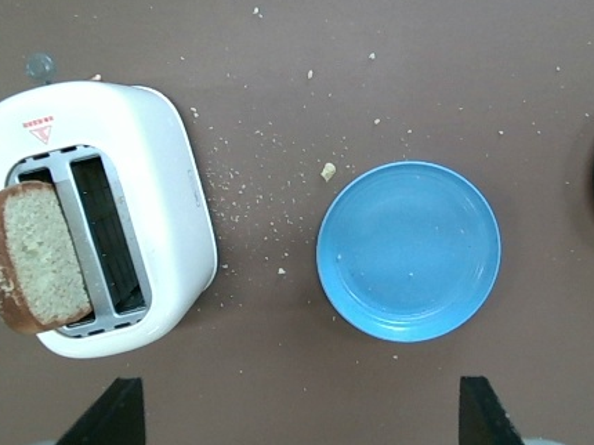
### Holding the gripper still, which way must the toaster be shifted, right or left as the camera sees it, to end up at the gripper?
right

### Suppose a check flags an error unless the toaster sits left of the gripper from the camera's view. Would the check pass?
yes

